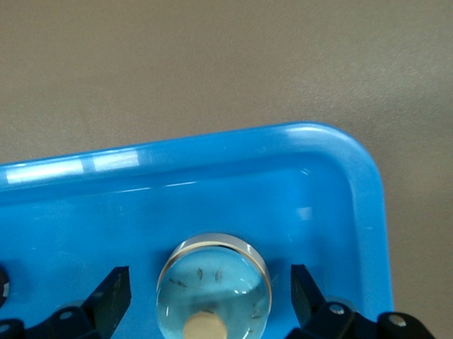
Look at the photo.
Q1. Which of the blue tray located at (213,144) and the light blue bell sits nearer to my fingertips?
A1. the light blue bell

